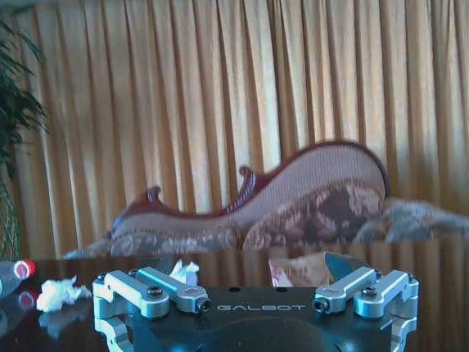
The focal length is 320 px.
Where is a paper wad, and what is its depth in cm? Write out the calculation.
Location: (60, 292)
Edge pixels: (55, 281), (66, 305)
Size in the image = √((66 − 55)² + (305 − 281)²) = 26 px
True size ≈ 4.1 cm
Distance = focal length × true size / size in the image = 320 × 4.1 / 26 = 50.5 cm
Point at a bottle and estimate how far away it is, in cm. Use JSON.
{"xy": [0, 282], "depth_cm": 52.7}
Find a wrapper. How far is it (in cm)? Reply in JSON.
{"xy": [299, 270], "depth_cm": 42.7}
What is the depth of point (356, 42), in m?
2.323
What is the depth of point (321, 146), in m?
1.845
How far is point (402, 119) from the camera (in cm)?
233.3
